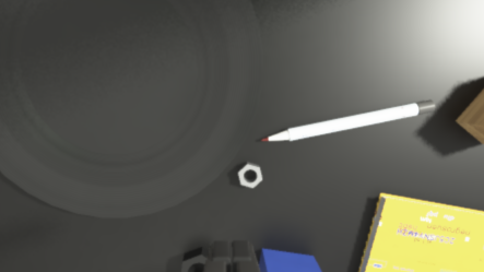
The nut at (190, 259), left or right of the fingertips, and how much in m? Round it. 0.04 m left
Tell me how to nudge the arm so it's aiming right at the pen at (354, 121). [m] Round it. 0.11 m right and 0.05 m up
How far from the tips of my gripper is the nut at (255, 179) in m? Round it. 0.16 m
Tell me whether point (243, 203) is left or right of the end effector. Right
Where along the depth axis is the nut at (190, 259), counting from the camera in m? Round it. 0.34 m
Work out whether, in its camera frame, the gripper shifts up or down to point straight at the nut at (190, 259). Down
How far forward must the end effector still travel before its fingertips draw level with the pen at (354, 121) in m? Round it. 0.16 m
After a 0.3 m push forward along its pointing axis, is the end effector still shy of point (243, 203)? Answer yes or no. No
